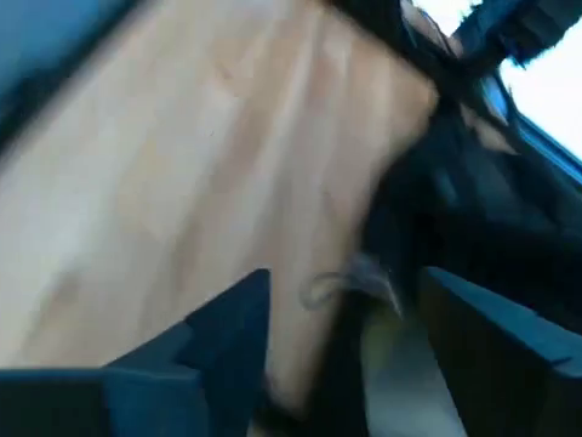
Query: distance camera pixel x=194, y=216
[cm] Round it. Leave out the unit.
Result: 26
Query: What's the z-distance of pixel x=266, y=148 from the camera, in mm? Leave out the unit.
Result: 315
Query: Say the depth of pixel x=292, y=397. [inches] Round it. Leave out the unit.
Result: 9
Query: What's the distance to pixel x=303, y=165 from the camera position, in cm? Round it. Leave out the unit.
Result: 33
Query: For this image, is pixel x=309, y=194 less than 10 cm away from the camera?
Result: nope
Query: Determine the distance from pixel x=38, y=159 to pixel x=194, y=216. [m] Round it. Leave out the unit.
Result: 0.09
